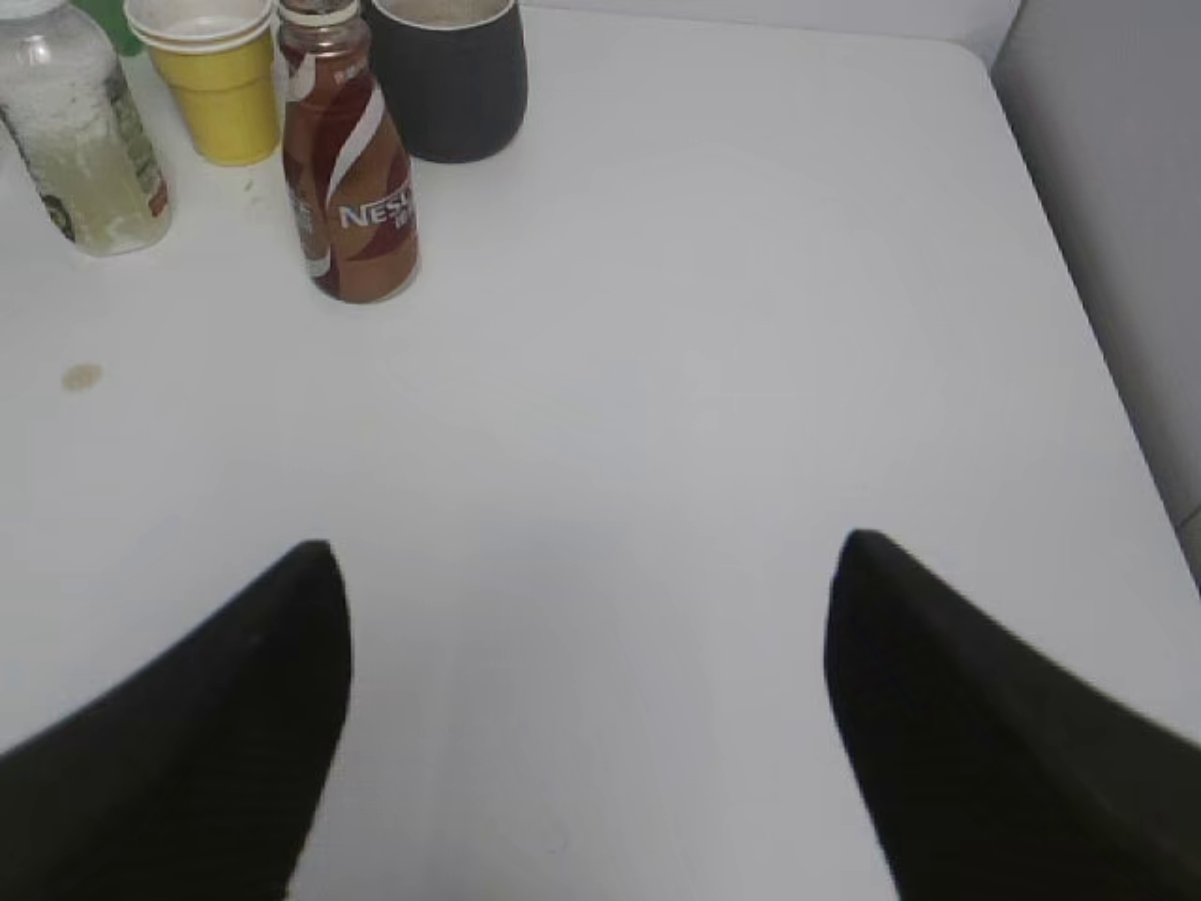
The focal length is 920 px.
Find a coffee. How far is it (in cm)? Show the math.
Location: (346, 181)
Edges: (281, 157), (402, 142)
Span in the image = √((402 − 281)² + (157 − 142)²) = 122 px
Actual span ≈ 5.2 cm
Distance = focal length × actual span ÷ span in the image = 920 × 5.2 ÷ 122 = 39.2 cm
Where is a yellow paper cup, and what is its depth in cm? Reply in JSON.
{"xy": [224, 85], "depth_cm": 47.4}
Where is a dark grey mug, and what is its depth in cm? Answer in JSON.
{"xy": [445, 74], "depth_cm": 48.4}
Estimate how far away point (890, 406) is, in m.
0.45
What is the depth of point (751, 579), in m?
0.39
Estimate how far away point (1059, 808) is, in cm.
7.0
